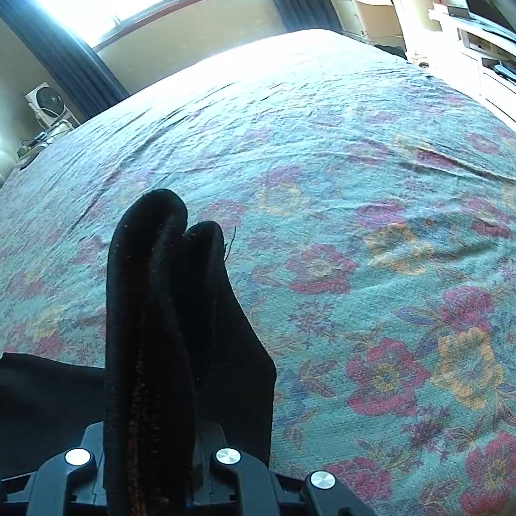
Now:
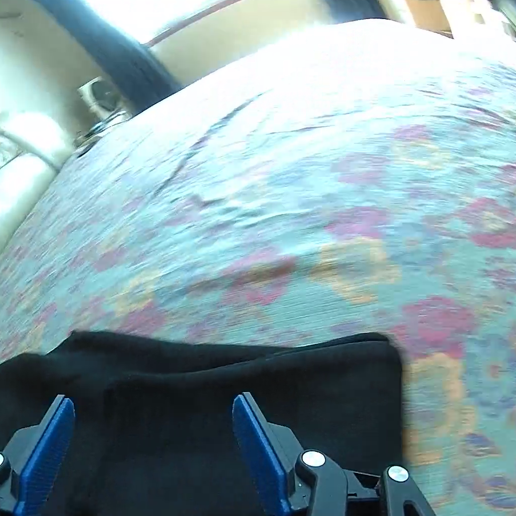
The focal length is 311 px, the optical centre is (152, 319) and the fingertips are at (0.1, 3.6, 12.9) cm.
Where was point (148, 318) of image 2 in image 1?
[53, 344]
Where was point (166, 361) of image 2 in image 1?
[66, 378]
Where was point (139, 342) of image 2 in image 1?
[48, 362]
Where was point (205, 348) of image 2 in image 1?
[85, 369]
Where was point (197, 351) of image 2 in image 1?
[77, 372]
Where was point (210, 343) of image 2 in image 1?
[88, 365]
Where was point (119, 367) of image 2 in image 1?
[40, 382]
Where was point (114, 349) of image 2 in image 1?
[33, 367]
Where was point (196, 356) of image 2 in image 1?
[81, 375]
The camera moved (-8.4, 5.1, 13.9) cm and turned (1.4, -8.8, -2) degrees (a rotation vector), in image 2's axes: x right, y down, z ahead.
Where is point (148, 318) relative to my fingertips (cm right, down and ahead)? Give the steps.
Same point in image 1: (53, 344)
Lens distortion: too large to triangulate
Depth by eye ≈ 37.6 cm
Right of the camera = (x − centre x) × depth / focal length = (148 − 152) × 37.6 / 311 = -0.5 cm
Down from the camera = (y − centre y) × depth / focal length = (318 − 319) × 37.6 / 311 = -0.1 cm
Offset = (right, down, depth) − fingertips = (-0.5, -0.1, 37.6) − (0.1, 3.6, 12.9) = (-0.6, -3.7, 24.7) cm
Between the fingers? no
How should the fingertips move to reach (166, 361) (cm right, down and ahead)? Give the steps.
Same point in image 1: (66, 378)
Lens distortion: too large to triangulate
Depth by eye ≈ 30.0 cm
Right of the camera = (x − centre x) × depth / focal length = (166 − 152) × 30.0 / 311 = 1.4 cm
Down from the camera = (y − centre y) × depth / focal length = (361 − 319) × 30.0 / 311 = 4.1 cm
Offset = (right, down, depth) − fingertips = (1.4, 4.1, 30.0) − (0.1, 3.6, 12.9) = (1.3, 0.5, 17.1) cm
Between the fingers? no
